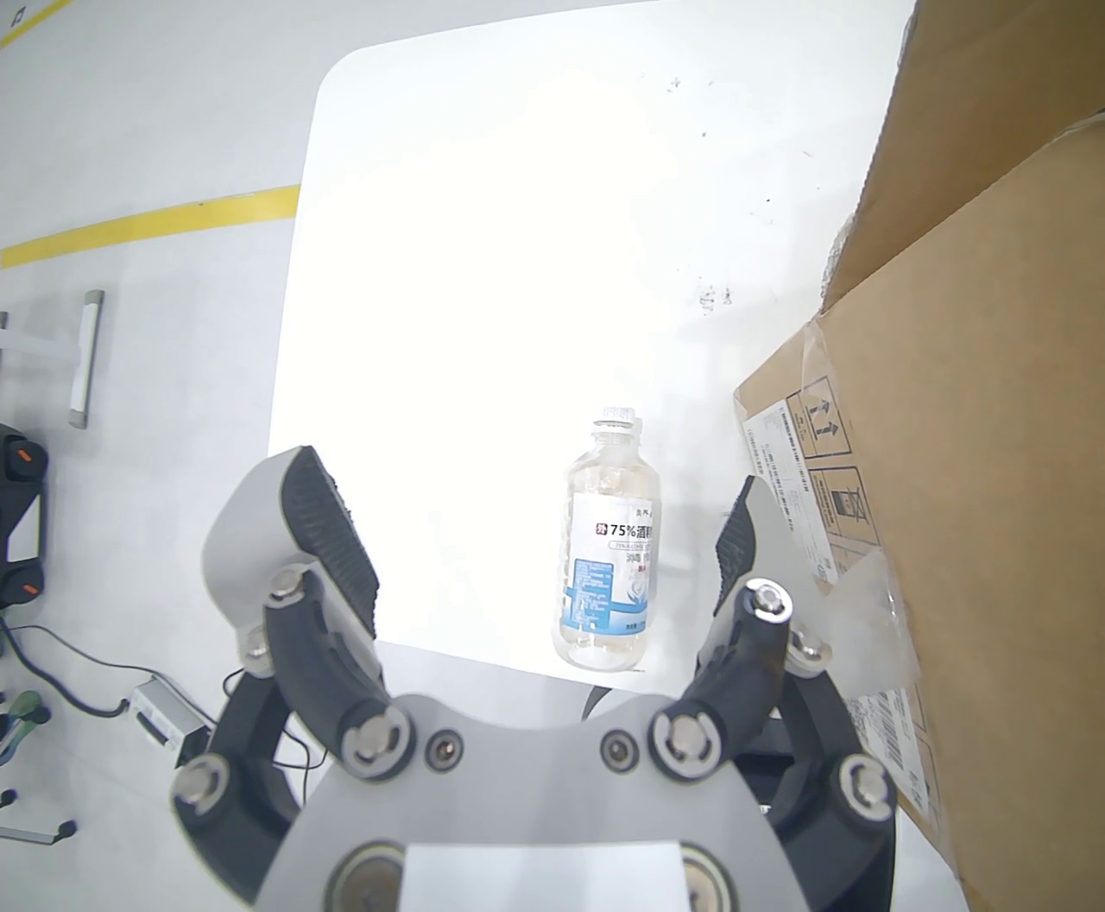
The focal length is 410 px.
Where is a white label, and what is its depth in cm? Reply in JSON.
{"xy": [611, 530], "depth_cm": 26.9}
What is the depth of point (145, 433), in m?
1.224
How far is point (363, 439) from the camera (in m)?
0.383
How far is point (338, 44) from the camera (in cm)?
113.4
